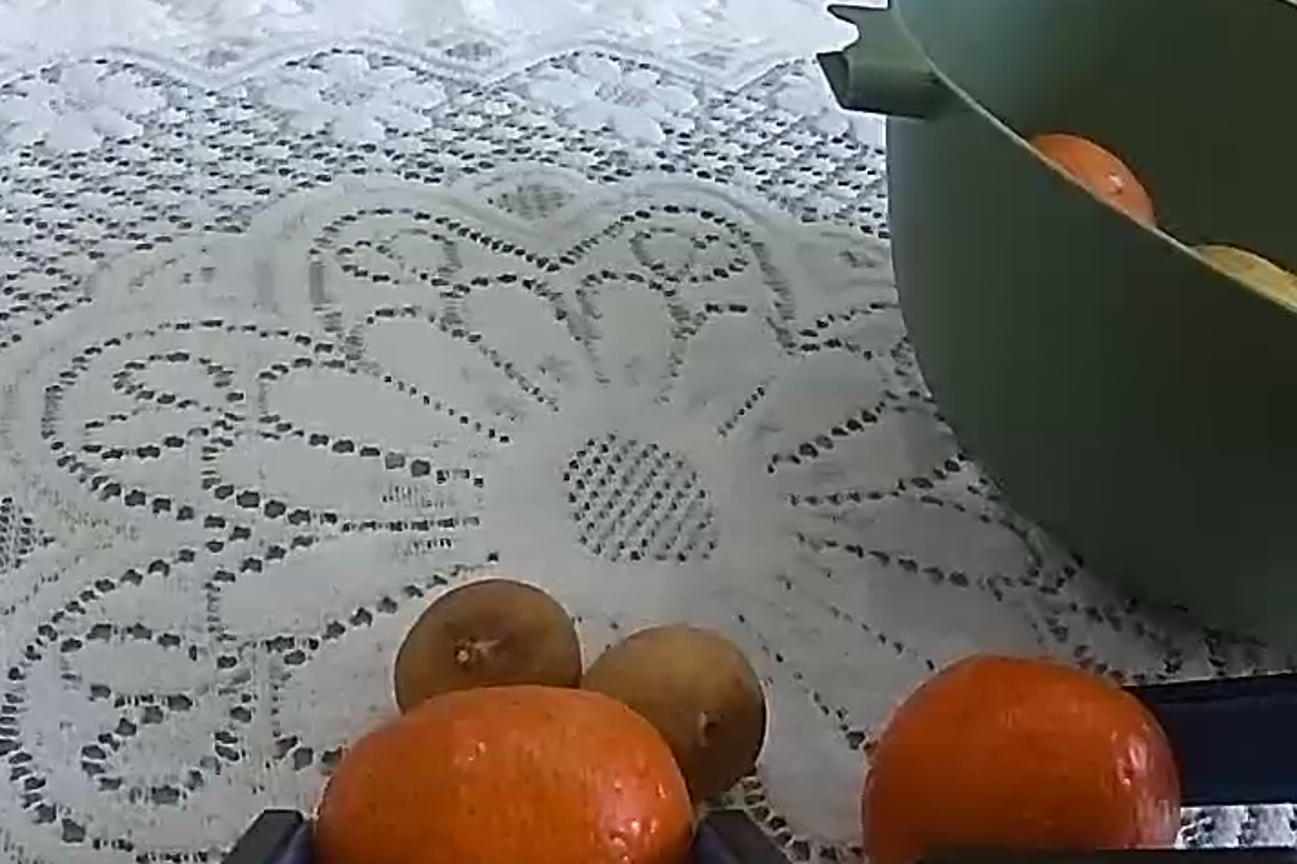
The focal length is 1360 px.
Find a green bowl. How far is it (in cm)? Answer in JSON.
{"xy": [1234, 461], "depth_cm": 18.7}
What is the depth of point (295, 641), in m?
0.21
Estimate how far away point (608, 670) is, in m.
0.18
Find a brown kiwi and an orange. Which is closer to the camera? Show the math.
Brown kiwi: pixel (495, 632), depth ~ 18.8 cm
Orange: pixel (506, 837), depth ~ 13.6 cm
Compare the depths: 13.6 < 18.8
Answer: orange
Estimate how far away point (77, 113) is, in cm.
34.3
